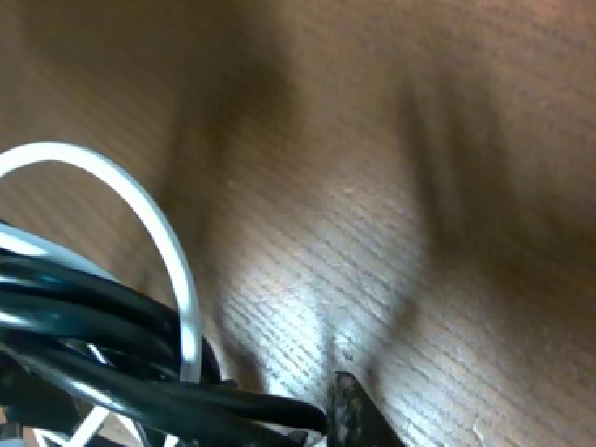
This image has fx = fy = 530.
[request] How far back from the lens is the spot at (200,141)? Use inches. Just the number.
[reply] 7.1
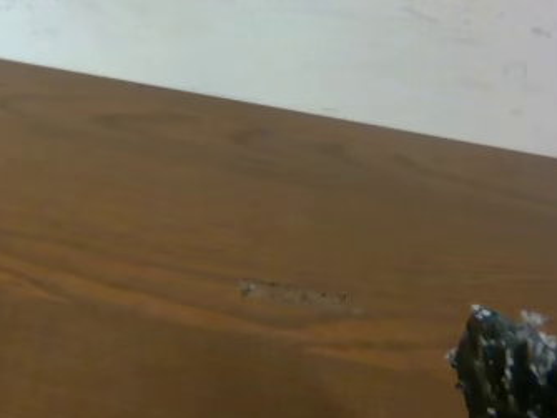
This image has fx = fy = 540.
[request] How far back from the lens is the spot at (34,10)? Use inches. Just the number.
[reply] 20.1
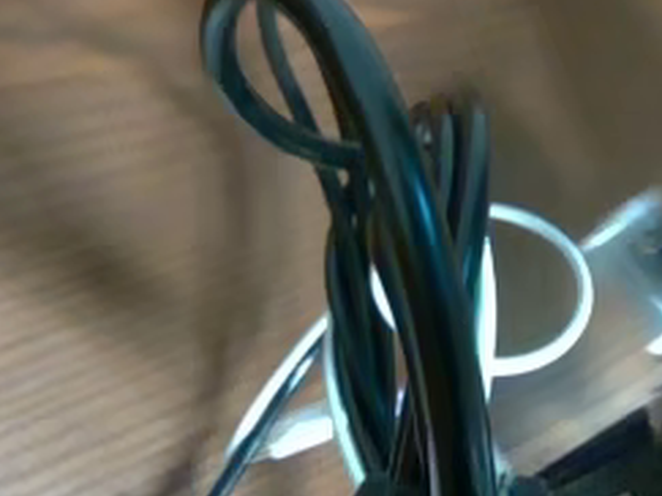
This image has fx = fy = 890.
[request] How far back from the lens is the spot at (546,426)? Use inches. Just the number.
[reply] 12.7
